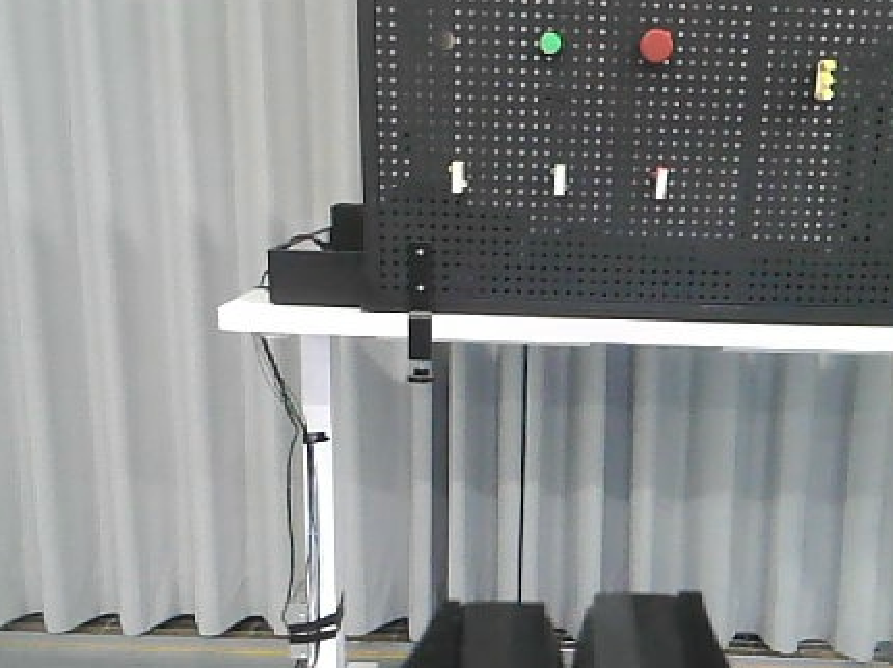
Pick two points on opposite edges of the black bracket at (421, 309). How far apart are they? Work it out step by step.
True size ≈ 17.6 cm
Opposite edges: (421, 243), (421, 382)
Size in pixels = 382 - 243 = 139 px
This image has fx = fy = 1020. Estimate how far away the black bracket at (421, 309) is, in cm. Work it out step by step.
Distance = focal length * true size / size in pixels = 1020 * 17.6 / 139 = 129.2 cm
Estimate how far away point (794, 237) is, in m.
1.304
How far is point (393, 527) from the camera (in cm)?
216.4
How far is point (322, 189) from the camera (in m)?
2.025
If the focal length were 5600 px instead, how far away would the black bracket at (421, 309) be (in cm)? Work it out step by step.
Distance = focal length * true size / size in pixels = 5600 * 17.6 / 139 = 709.1 cm
